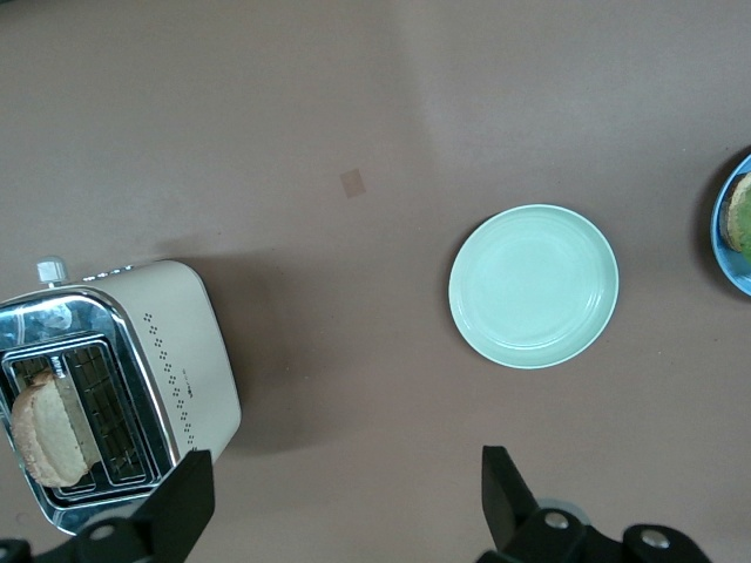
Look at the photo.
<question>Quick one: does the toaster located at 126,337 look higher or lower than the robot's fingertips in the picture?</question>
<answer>Higher</answer>
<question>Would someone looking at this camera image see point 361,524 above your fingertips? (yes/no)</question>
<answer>No</answer>
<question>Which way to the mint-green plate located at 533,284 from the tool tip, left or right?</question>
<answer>Right</answer>
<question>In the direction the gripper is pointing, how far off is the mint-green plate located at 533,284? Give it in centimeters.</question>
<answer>39.3 centimeters</answer>
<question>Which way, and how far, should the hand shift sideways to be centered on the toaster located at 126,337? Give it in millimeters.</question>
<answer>216 millimeters left</answer>
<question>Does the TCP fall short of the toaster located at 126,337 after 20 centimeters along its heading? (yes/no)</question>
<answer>Yes</answer>
